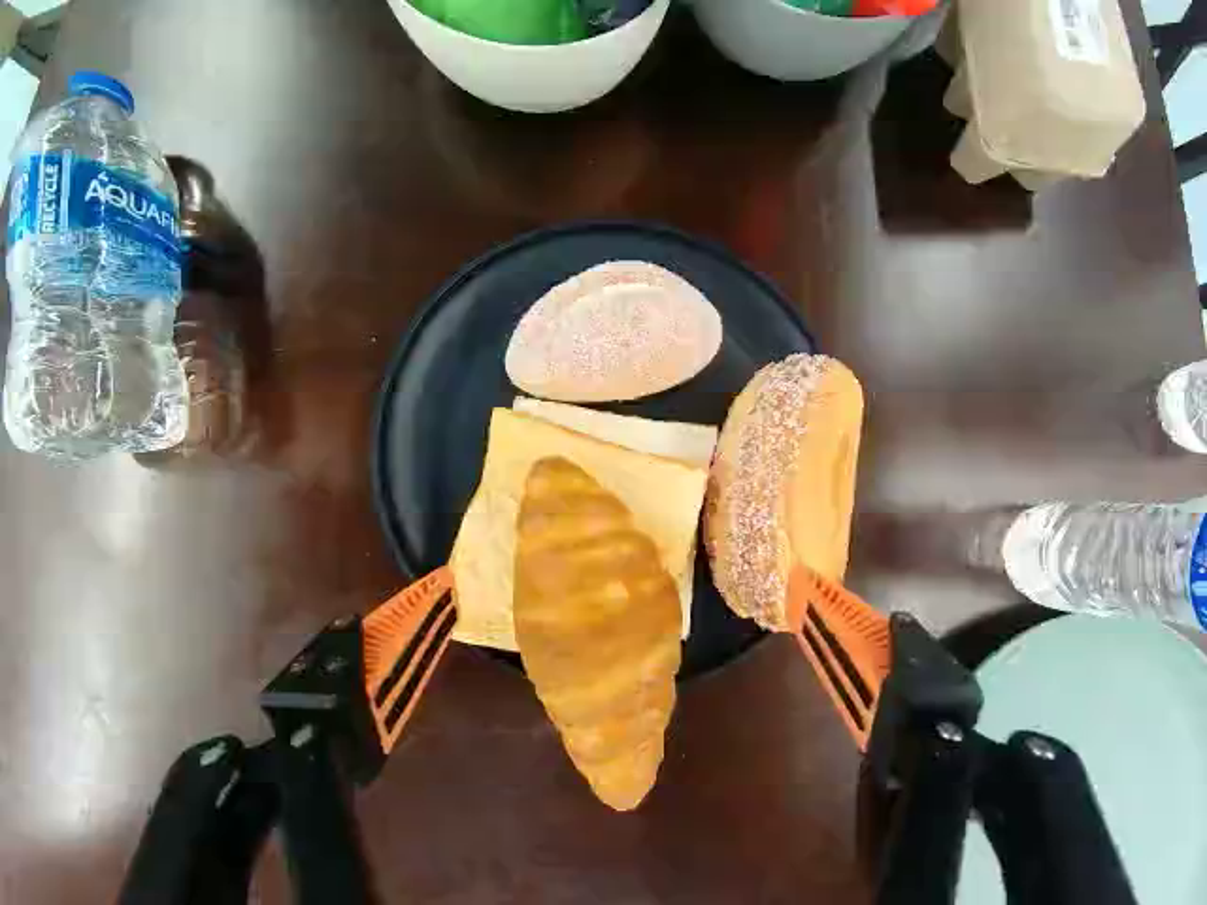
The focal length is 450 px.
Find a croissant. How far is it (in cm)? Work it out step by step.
Pixel: (600, 651)
Opposite edges: (596, 481), (596, 796)
Span in pixels = 796 − 481 = 315 px
Real span ≈ 12.6 cm
Distance from the camera = focal length × real span ÷ span in pixels = 450 × 12.6 ÷ 315 = 18.0 cm
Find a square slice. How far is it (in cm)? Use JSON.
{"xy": [481, 519], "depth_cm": 20.7}
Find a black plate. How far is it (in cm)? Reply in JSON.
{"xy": [436, 361], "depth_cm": 24.2}
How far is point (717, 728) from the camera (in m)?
0.24
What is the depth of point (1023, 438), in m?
0.28
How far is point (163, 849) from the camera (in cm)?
8.1
